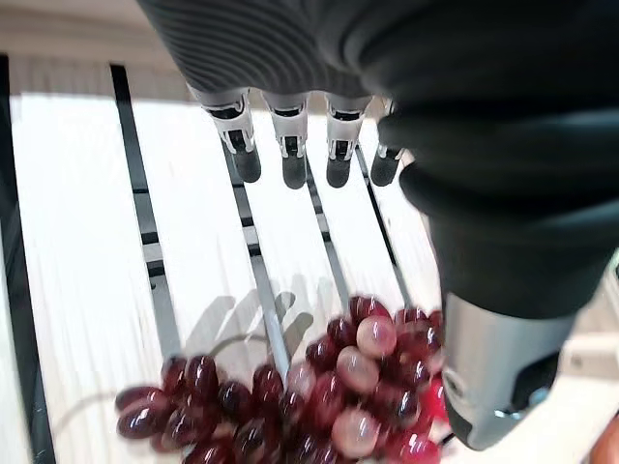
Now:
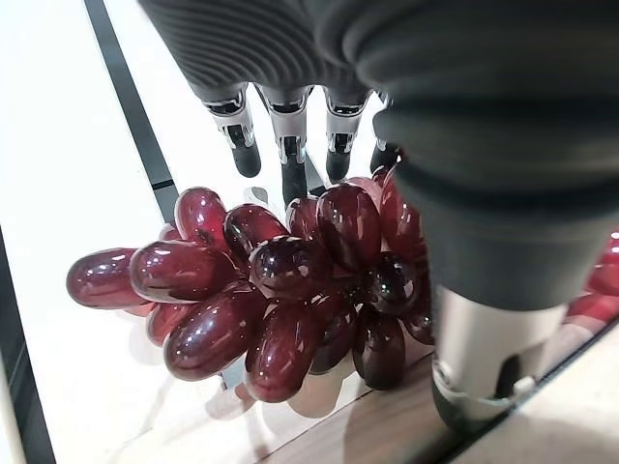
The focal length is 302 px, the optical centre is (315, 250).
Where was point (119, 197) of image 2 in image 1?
[131, 340]
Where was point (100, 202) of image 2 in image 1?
[117, 343]
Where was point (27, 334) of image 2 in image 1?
[58, 445]
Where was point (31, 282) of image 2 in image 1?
[62, 406]
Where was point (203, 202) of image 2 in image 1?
[201, 374]
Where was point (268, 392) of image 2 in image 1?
out of view
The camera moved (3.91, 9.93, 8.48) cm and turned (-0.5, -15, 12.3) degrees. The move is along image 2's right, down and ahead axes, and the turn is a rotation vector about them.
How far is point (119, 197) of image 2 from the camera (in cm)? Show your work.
Same point in image 1: (131, 340)
Lens distortion: small
Corrected for the turn = (131, 340) rotated by (0.5, 15, -12.3) degrees = (246, 353)
Parallax in y = 353 - 197 = 156 px
Pixels from centre = 353 - 250 = 103 px
Depth = (focal length * move down - pixels from centre * move ahead) / parallax = (302 * 9.93 - 103 * 8.48) / 156 = (2998.86 - 873.44) / 156 = 2125.42 / 156 = 13.6 cm
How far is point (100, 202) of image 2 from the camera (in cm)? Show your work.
Same point in image 1: (117, 343)
Lens distortion: small
Corrected for the turn = (117, 343) rotated by (0.5, 15, -12.3) degrees = (235, 357)
Parallax in y = 357 - 202 = 155 px
Pixels from centre = 357 - 250 = 107 px
Depth = (focal length * move down - pixels from centre * move ahead) / parallax = (302 * 9.93 - 107 * 8.48) / 155 = (2998.86 - 907.36) / 155 = 2091.5 / 155 = 13.5 cm
